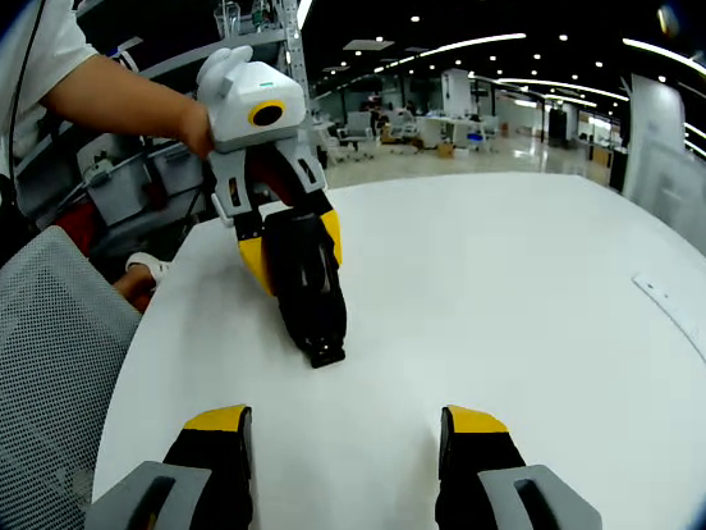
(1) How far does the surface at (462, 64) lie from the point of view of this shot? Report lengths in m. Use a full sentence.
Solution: Looking through the camera, the surface at (462, 64) is about 4.287 m away.
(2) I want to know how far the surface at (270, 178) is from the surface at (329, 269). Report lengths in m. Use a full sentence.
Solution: Taking depth into account, the surface at (270, 178) and the surface at (329, 269) are 0.127 m apart.
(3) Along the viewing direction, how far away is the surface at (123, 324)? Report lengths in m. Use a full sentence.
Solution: Along the camera's viewing axis, the surface at (123, 324) is 0.220 m out.
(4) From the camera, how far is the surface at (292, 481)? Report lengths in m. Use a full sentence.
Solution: Seen from the camera, the surface at (292, 481) lies at a depth of 0.111 m.
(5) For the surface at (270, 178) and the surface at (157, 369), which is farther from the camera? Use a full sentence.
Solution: Of the surface at (270, 178) and the surface at (157, 369), the camera is farther from the surface at (270, 178).
